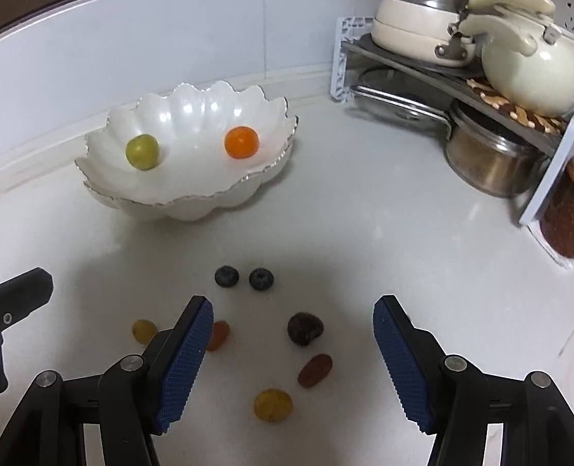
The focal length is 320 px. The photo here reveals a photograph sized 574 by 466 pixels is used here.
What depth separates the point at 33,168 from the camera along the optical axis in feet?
1.309

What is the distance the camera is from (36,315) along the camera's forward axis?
253 millimetres

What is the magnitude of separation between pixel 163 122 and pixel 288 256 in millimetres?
303

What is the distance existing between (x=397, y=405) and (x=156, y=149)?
15.71 inches

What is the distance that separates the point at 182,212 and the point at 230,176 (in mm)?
109

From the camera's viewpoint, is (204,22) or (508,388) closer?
(508,388)

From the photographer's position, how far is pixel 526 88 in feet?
0.892

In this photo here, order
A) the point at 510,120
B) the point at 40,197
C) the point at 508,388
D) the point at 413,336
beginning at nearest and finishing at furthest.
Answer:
the point at 508,388, the point at 413,336, the point at 510,120, the point at 40,197

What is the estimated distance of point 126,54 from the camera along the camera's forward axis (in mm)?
377

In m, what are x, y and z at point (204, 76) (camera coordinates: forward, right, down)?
(0.468, -0.140, -0.259)

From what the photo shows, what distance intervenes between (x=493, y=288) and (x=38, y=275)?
383 millimetres

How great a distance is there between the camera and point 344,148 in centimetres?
44.9

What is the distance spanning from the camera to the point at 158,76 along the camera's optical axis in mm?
429

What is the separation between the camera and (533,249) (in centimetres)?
31.8

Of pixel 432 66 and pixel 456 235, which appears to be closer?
pixel 456 235

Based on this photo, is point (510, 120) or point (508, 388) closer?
point (508, 388)

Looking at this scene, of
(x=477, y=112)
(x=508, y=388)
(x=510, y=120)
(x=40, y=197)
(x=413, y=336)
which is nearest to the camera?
(x=508, y=388)

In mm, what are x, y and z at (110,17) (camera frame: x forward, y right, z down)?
(323, -258, -305)

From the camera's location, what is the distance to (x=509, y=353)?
0.233 m

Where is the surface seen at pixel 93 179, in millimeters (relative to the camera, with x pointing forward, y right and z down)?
(319, -229, -60)

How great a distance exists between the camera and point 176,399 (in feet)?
0.245

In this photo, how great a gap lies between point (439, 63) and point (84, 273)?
0.527m

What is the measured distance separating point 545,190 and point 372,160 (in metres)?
0.245
